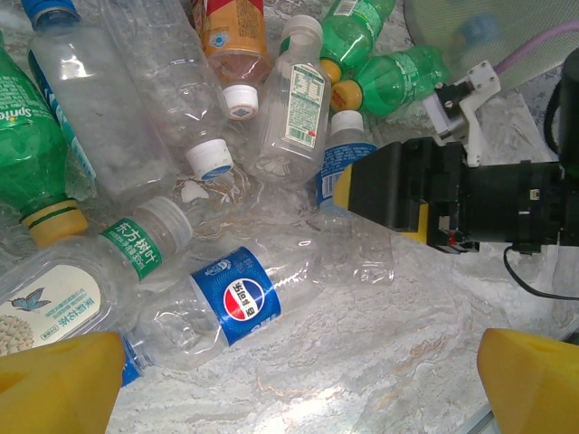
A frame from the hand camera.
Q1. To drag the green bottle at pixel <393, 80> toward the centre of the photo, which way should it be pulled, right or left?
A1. Left

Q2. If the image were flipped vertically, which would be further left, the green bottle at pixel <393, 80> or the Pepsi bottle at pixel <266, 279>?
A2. The Pepsi bottle

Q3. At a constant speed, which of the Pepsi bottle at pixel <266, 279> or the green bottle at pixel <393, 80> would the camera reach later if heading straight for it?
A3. The green bottle

